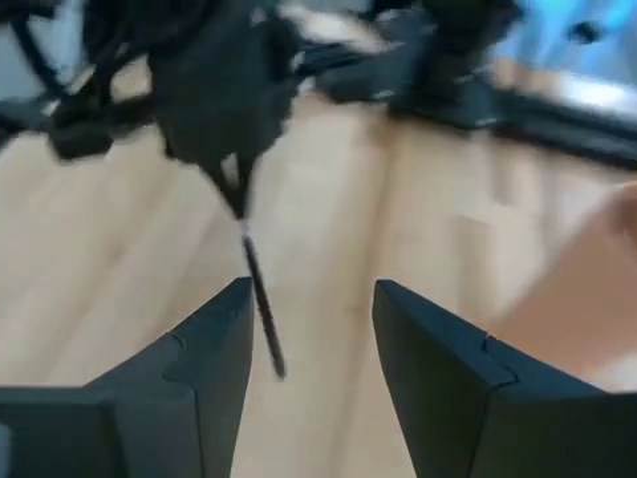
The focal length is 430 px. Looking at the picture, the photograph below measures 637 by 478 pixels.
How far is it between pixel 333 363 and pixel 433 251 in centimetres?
13.3

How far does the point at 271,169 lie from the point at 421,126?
17.8 cm

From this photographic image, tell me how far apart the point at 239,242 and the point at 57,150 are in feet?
0.494

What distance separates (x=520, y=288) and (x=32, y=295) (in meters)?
0.363

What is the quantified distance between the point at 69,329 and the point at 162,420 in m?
0.265

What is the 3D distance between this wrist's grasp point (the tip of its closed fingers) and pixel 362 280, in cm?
22.4

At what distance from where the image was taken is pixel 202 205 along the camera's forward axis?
0.347 meters

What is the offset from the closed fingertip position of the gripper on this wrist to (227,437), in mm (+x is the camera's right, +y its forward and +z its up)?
(-18, -31, -18)

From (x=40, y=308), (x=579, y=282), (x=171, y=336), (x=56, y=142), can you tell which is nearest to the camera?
(x=171, y=336)

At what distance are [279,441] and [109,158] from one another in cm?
27.2

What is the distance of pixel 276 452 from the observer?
0.246 m

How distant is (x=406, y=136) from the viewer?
1.480ft

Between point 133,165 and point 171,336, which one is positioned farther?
point 133,165

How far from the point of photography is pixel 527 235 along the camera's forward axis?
1.284ft

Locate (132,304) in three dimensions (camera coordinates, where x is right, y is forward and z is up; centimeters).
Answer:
(-12.8, 28.4, -4.5)

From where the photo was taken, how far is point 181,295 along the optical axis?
295mm

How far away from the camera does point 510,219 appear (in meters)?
0.401

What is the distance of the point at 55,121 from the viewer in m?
0.211

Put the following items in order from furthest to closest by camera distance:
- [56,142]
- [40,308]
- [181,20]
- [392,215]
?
[392,215], [40,308], [56,142], [181,20]

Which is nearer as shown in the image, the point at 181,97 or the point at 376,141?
the point at 181,97

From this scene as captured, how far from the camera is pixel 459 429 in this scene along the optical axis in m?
0.068

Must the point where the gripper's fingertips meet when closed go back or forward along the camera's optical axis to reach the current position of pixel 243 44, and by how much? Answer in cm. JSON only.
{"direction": "forward", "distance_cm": 8.1}

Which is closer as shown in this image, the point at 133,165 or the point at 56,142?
the point at 56,142

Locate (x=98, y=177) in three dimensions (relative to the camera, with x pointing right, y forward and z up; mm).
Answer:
(-186, 347, 52)

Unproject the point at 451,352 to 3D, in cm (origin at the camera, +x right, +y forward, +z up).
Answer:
(2.1, 7.0, -1.8)

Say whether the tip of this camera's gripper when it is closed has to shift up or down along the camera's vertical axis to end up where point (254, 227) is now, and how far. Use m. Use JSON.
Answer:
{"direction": "up", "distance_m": 0.028}

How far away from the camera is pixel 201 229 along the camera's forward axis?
33.3 cm
